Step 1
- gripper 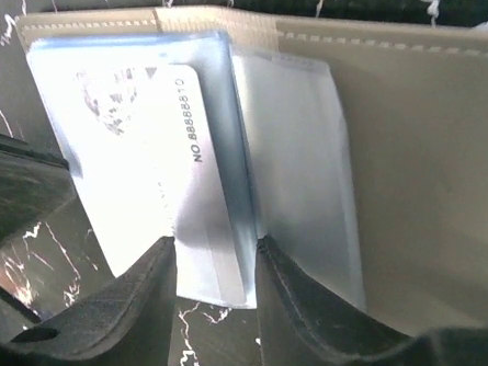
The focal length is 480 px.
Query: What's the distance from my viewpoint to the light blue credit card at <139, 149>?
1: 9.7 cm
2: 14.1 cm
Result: 2
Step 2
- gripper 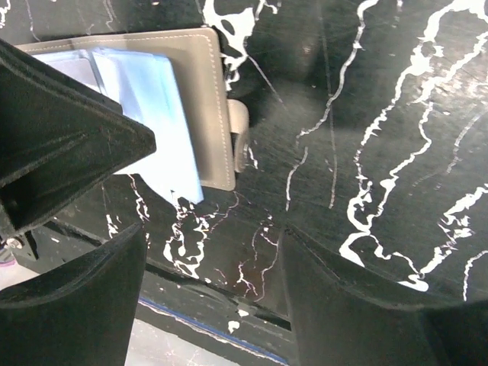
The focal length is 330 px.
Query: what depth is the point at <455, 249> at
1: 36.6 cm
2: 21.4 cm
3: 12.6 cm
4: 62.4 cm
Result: 2
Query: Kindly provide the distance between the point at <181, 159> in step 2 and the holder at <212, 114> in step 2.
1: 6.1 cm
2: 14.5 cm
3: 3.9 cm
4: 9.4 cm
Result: 3
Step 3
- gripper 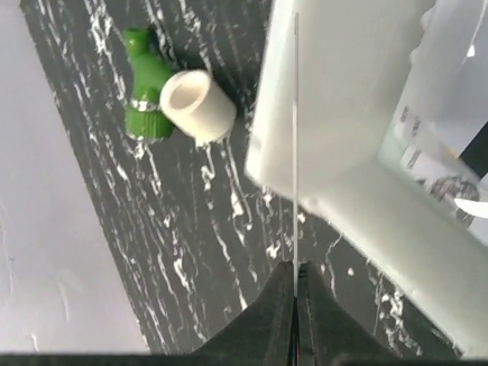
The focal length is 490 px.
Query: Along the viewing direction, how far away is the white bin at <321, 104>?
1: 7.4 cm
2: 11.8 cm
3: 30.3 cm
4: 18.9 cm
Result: 4
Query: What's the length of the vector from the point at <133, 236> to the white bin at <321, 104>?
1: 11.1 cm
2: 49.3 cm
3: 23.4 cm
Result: 2
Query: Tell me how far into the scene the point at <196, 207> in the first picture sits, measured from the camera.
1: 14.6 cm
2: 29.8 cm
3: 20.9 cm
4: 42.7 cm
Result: 1
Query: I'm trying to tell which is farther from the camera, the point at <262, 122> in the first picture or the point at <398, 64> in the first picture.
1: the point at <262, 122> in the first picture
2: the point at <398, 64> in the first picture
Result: 1
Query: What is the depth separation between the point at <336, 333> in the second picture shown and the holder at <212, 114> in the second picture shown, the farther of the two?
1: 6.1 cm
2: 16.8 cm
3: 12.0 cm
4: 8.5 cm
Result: 3
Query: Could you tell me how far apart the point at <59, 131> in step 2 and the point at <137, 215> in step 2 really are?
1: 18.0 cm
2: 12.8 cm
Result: 1
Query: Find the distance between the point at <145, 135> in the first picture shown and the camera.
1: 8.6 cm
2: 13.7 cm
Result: 2
